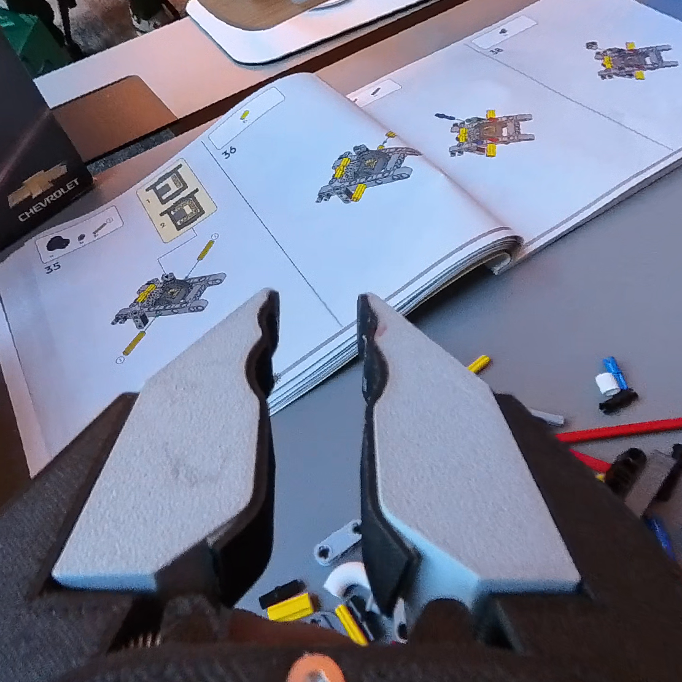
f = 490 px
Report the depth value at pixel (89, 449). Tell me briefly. In camera coordinates, pixel (89, 449) has a depth of 8.0 cm.
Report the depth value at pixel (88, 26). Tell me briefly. In camera coordinates, pixel (88, 26) has a depth of 202.0 cm.
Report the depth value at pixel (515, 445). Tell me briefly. In camera coordinates, pixel (515, 445) has a depth of 8.5 cm.
